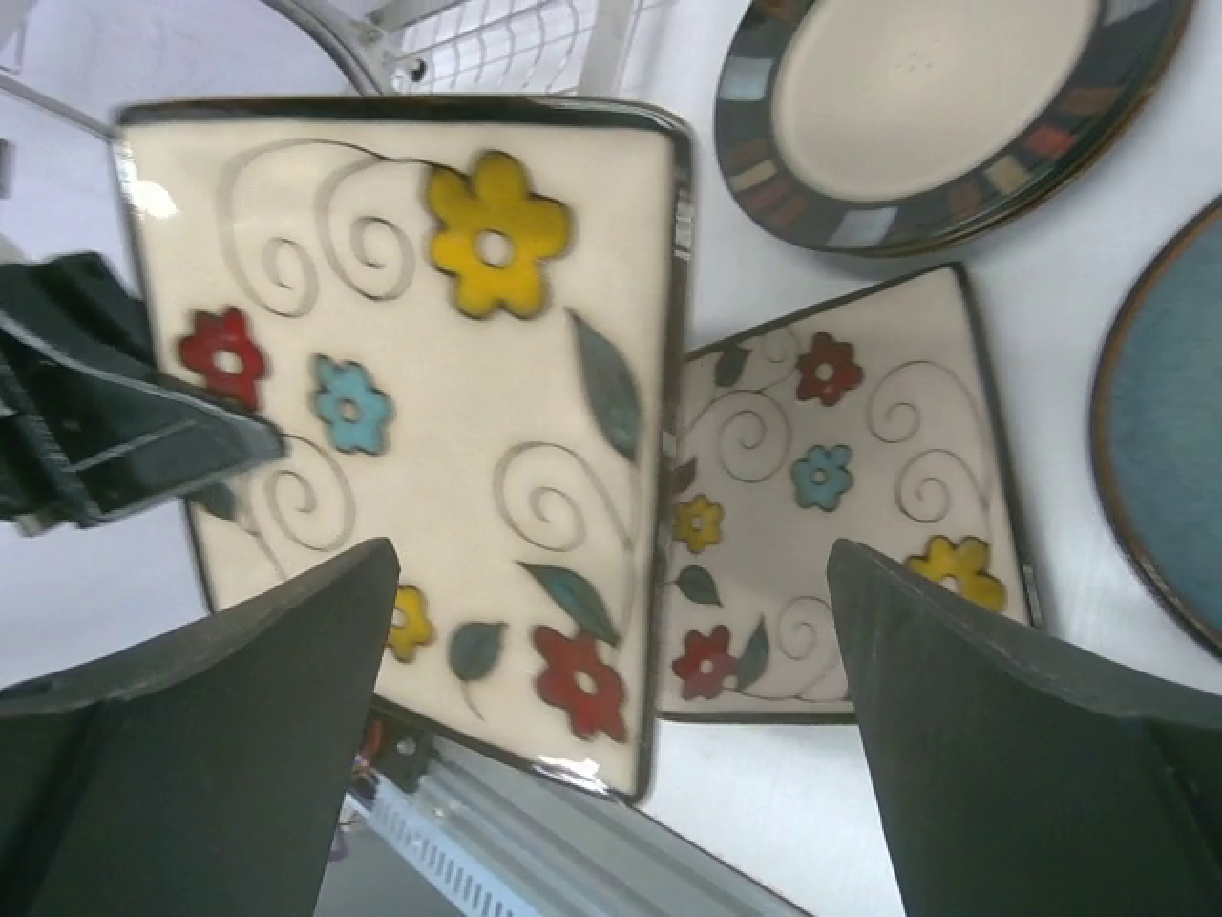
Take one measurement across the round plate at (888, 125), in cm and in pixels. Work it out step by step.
Actual size ≈ 20.5 cm
Edge pixels: (716, 127), (1123, 127)
Size in pixels = 1123 − 716 = 407 px
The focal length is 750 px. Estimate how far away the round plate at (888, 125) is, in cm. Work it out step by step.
Distance from the camera = focal length × actual size ÷ size in pixels = 750 × 20.5 ÷ 407 = 37.8 cm
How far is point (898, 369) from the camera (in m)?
0.375
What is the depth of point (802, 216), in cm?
38.9
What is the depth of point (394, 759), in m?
0.583
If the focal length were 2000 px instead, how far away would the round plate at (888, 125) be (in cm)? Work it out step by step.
Distance from the camera = focal length × actual size ÷ size in pixels = 2000 × 20.5 ÷ 407 = 100.7 cm
